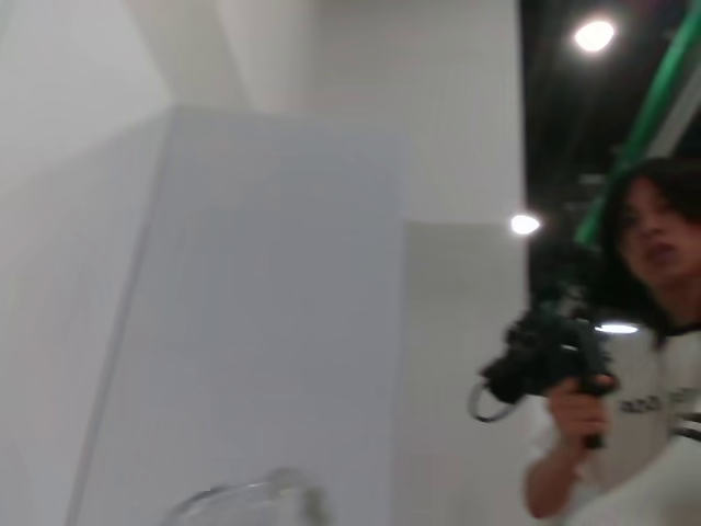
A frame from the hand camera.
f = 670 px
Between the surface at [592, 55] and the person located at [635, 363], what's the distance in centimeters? approx. 327.9cm
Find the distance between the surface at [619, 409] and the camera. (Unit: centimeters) approx. 112.6cm
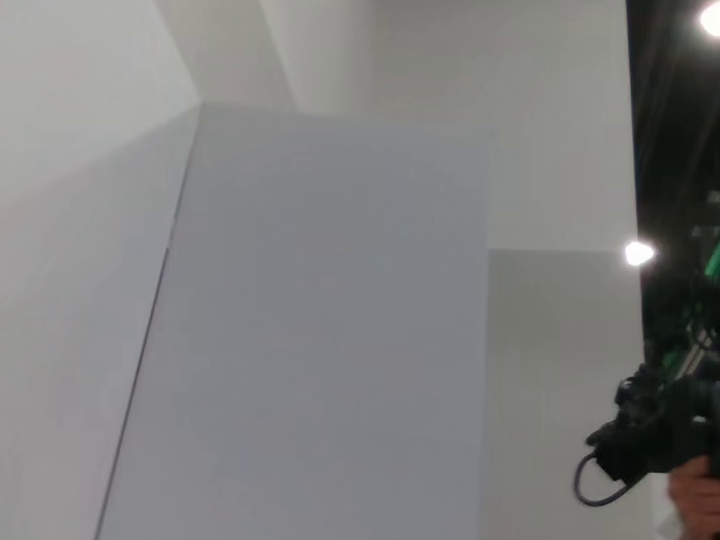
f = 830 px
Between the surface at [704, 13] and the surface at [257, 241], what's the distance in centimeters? approx. 333.7cm
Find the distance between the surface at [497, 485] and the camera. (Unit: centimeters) approx. 174.5cm
